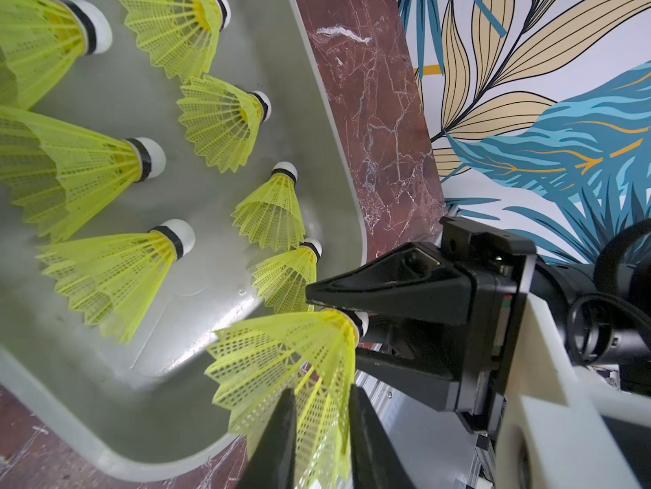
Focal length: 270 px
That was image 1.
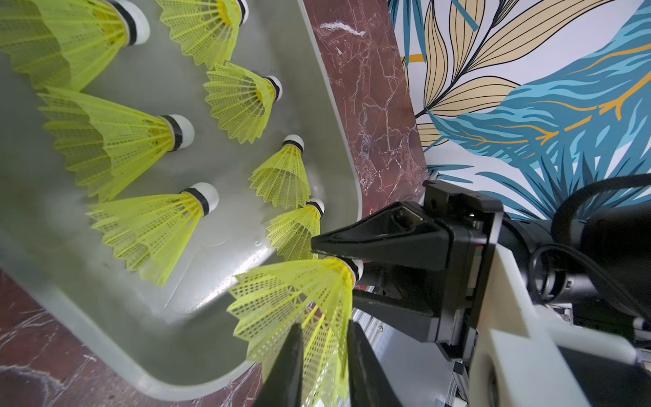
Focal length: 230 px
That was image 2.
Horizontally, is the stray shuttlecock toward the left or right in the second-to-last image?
Left.

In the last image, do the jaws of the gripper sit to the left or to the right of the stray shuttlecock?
Right.

